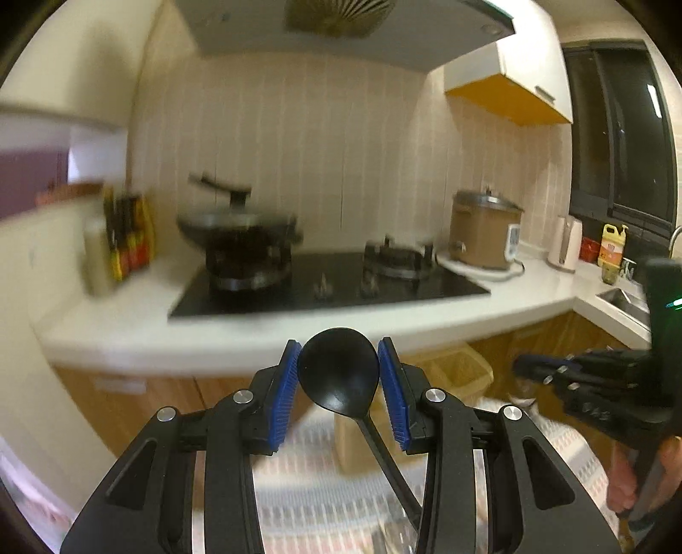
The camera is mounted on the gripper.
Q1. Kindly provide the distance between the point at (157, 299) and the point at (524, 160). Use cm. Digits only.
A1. 160.4

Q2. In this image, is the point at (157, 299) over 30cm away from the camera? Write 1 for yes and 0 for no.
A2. 1

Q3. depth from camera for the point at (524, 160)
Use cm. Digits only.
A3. 100.1

